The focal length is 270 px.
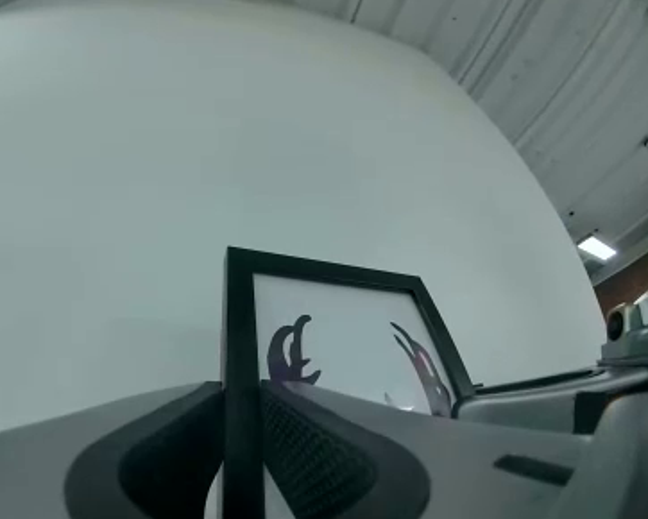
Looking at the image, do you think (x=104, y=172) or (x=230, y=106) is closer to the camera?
(x=104, y=172)

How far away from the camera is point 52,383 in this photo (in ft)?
0.391

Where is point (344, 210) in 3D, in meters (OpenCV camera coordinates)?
(0.026, -0.058, 0.327)

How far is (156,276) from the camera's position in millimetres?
194

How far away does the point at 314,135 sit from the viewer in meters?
0.392

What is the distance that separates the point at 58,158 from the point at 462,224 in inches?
22.25

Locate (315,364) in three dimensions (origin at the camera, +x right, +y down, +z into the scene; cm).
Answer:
(-0.3, 5.4, 13.6)

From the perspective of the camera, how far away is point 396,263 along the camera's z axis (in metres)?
0.317

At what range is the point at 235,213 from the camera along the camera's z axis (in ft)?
0.850

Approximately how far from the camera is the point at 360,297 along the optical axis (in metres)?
0.168

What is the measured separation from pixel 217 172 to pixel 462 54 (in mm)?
1733

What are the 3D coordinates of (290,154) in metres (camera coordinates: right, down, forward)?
(-0.040, -0.139, 0.344)

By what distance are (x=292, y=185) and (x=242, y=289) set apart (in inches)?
8.11

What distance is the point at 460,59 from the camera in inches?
52.22

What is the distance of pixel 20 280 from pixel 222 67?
1.623 feet

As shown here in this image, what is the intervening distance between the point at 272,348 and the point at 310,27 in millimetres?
1117

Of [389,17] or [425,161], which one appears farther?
[389,17]

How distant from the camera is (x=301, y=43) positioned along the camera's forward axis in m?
0.651

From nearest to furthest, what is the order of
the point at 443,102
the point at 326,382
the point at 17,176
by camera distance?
the point at 326,382
the point at 17,176
the point at 443,102

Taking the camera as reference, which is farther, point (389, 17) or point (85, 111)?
point (389, 17)

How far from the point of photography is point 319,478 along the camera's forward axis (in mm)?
75

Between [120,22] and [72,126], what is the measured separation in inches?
21.23

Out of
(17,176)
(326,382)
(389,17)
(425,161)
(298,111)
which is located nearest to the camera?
(326,382)
